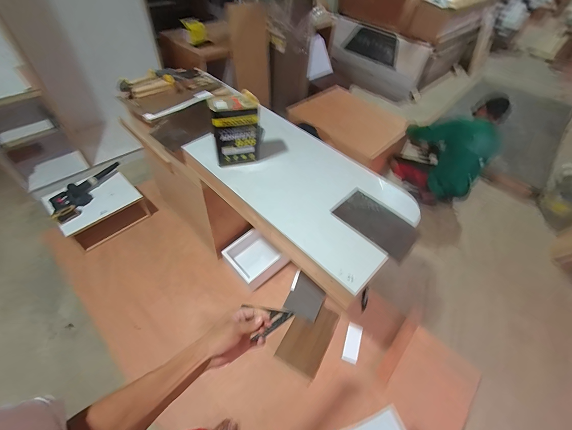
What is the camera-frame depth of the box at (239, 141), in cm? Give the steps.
Opposite edges: (237, 109), (237, 164)
Physical size across the view ≈ 20.5 cm
Size in pixels = 164 - 109 = 55 px
Focal length ≈ 270 px
Distance = focal length * physical size / size in pixels = 270 * 20.5 / 55 = 100.6 cm
